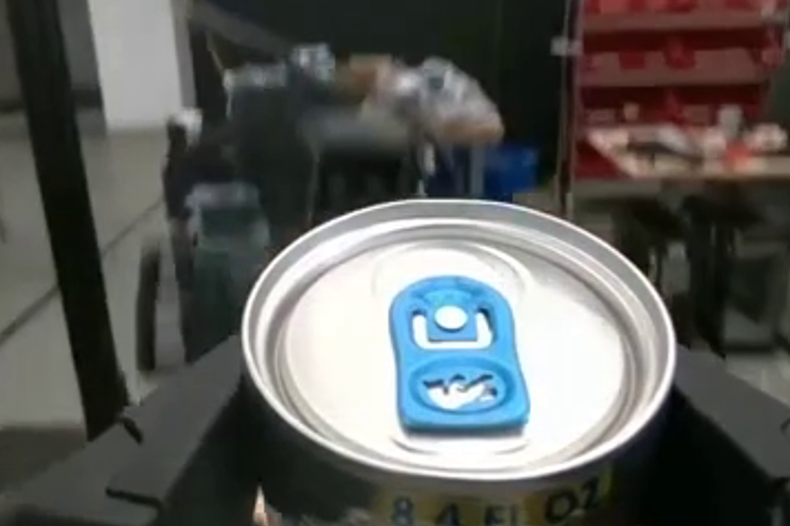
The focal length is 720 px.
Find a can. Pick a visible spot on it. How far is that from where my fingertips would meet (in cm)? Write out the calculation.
Where the fingertips would meet: at (405, 364), depth ≈ 10.9 cm
Can: at (460, 338), depth ≈ 9.4 cm
Forward = object depth - fingertip depth = 9.4 - 10.9 = -1.5 cm
Right of the fingertips ≈ 0.6 cm
Down from the fingertips ≈ -0.6 cm
Distance = √(forward² + right² + down²) = √((-1.5)² + 0.6² + (-0.6)²) = 1.7 cm
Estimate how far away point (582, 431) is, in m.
0.084
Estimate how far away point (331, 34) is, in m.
4.651
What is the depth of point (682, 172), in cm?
288.0
